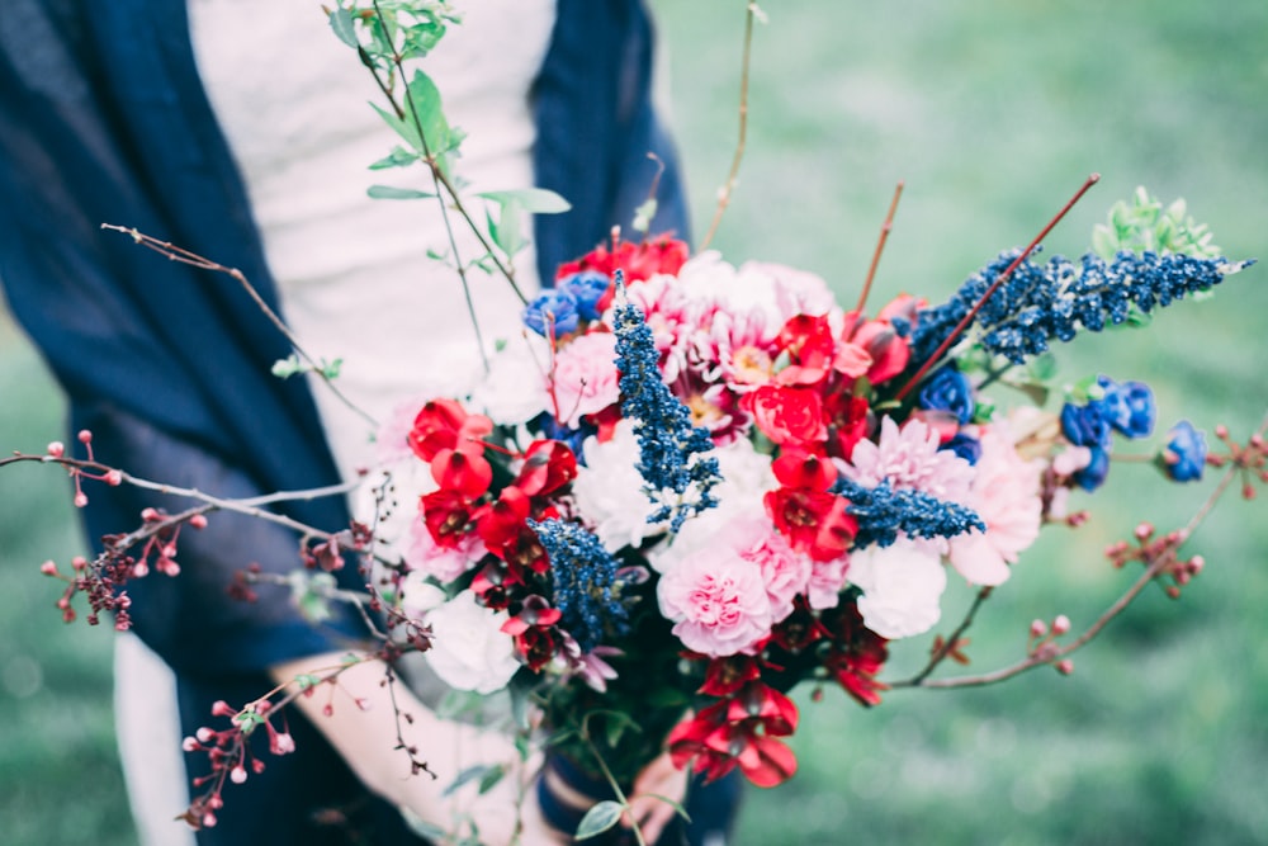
How far from the small pink berry cluster seen at <231, 755> is the spiky blue inflorescence seen at <1064, 298>, in millimetres? The distance from the spiky blue inflorescence seen at <1064, 298> to the small pink berry cluster seen at <231, 755> is 436mm.
depth from camera for the pink carnation seen at <999, 510>
In millimetres, please. Relative to the camera, the pink carnation seen at <999, 510> sits at a depth of 812mm.
Estimate the distance between the camera and the spiky blue inflorescence seen at <1064, 298>. In millimetres, please. From the viewpoint of this photo, the spiky blue inflorescence seen at <1064, 298> is 778mm away.
nearer the camera? the small pink berry cluster seen at <231, 755> or pixel <647, 64> Looking at the small pink berry cluster seen at <231, 755> and pixel <647, 64>, the camera sits closer to the small pink berry cluster seen at <231, 755>.
Report the depth value at the white carnation seen at <899, 587>. In millimetres, please. From the lens, the white carnation seen at <899, 587> is about 789mm away.
Give me the depth of the bouquet of flowers seen at <757, 483>. In millimetres, please. The camera sees the bouquet of flowers seen at <757, 483> at a depth of 807mm.
What depth does the camera see pixel <56, 220> at, in millimetres? Pixel <56, 220> is at a depth of 1004mm.
So how far is the pink carnation seen at <999, 510> from pixel <846, 368>, in millimetres? Straight-line distance, the pink carnation seen at <999, 510> to pixel <846, 368>: 107mm.
